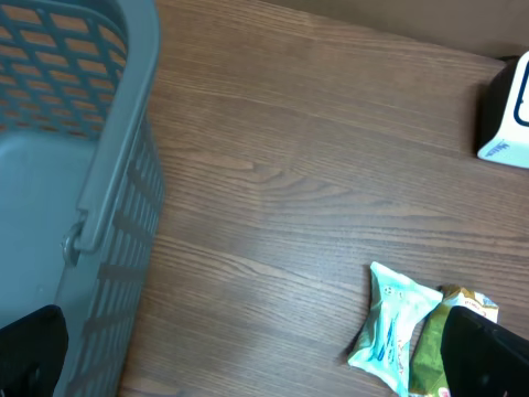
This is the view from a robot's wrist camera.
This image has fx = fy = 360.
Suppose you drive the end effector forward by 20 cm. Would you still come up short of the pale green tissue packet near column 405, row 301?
yes

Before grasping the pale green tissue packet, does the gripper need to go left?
no

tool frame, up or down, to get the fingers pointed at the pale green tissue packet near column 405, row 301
down

